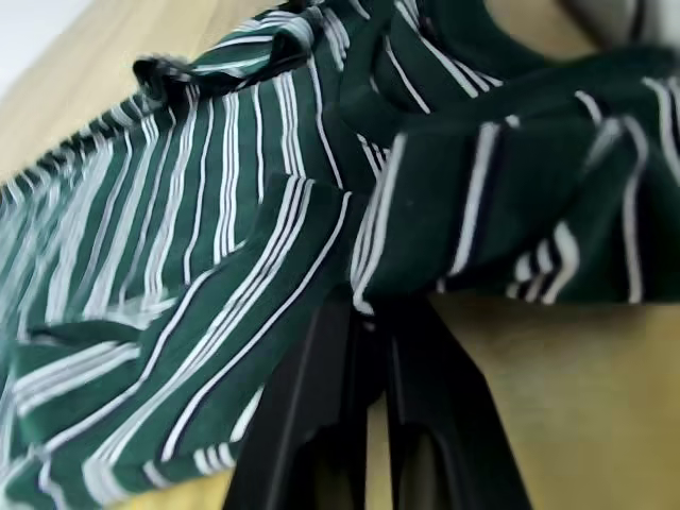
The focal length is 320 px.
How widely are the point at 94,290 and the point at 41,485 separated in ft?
0.345

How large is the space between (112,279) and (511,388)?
0.223 meters

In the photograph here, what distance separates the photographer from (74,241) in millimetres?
236

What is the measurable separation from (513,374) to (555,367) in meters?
0.012

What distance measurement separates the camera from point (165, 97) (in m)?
0.258

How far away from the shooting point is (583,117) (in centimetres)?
10.3

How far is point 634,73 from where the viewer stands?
12.2cm

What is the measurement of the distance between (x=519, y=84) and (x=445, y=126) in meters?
0.040

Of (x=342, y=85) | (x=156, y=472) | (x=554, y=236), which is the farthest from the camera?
(x=342, y=85)

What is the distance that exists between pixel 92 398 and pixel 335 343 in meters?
0.167

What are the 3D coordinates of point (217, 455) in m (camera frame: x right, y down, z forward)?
(-0.050, 0.069, 0.121)

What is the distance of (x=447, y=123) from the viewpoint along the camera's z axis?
0.465 feet

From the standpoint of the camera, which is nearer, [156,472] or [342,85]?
[156,472]

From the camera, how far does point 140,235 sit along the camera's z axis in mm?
205

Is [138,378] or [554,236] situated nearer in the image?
[554,236]

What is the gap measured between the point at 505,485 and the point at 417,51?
0.193 metres

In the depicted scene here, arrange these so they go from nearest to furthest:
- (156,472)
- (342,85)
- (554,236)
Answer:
1. (554,236)
2. (156,472)
3. (342,85)

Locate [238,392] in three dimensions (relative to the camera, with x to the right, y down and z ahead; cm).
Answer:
(-4.5, 4.8, 12.9)

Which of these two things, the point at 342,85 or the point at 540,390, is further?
the point at 342,85

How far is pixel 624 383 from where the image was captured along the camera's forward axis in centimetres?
9.4

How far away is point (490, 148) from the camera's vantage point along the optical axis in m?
0.076

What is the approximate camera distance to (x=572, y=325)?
0.350 feet

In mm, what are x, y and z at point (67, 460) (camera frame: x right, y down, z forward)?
(-131, 86, 146)
